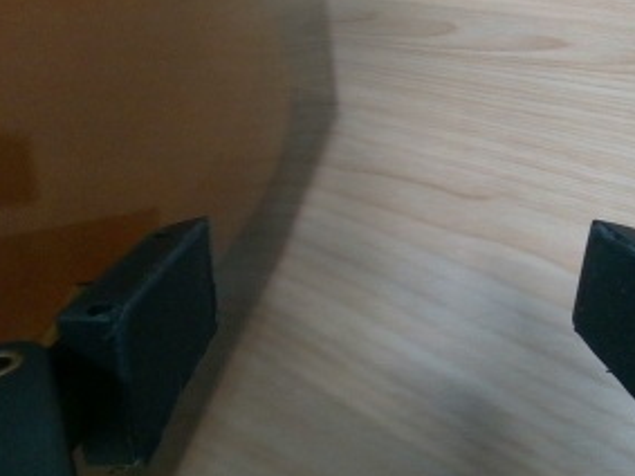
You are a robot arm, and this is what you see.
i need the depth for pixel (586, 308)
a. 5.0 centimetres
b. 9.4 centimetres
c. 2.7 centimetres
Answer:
b. 9.4 centimetres
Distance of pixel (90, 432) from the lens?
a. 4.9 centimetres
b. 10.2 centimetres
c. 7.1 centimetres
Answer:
c. 7.1 centimetres
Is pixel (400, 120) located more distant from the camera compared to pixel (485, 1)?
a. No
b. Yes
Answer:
a. No
